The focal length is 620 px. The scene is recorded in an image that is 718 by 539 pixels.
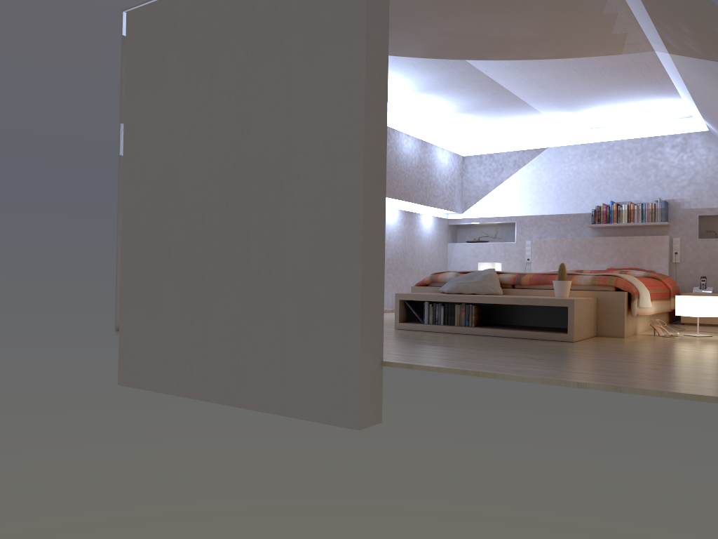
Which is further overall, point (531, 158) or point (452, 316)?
point (531, 158)

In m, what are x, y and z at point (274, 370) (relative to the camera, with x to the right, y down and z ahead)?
(-0.47, 0.56, 3.43)

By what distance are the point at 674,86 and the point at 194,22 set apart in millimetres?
4755

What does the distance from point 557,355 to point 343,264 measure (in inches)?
56.1

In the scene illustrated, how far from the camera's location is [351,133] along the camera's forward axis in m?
3.17

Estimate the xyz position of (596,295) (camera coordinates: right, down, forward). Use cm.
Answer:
(190, 21, 497)

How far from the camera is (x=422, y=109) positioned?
7156 millimetres

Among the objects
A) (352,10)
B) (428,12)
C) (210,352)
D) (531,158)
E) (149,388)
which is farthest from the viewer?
(531,158)

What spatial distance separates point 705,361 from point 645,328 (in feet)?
6.99

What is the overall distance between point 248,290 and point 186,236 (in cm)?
64

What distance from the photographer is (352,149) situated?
316cm

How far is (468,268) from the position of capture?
8887mm

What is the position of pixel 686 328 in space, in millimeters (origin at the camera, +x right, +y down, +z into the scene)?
(3172, 568, 6029)

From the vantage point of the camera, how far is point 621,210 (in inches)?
297

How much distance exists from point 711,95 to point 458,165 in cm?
414

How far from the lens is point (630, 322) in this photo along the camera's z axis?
502cm

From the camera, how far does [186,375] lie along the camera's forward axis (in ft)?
12.6

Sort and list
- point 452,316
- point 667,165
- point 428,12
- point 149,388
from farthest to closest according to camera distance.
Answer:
point 667,165
point 452,316
point 428,12
point 149,388

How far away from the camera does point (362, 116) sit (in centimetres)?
313

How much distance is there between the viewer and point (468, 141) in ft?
28.8

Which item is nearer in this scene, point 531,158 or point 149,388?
point 149,388

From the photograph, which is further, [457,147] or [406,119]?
[457,147]

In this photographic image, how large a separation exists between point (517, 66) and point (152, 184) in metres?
3.47
